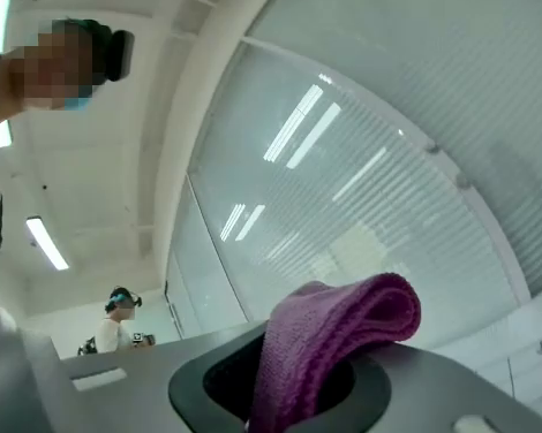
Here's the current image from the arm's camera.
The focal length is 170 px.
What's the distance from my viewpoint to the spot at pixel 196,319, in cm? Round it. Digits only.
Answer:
168
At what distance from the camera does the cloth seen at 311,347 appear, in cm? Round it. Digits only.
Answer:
5
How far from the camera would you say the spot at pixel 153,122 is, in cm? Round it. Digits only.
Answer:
178
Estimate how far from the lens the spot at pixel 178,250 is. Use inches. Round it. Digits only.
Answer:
71
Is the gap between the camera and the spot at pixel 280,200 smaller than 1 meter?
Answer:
yep
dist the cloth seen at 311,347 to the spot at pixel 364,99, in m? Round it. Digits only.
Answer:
0.62
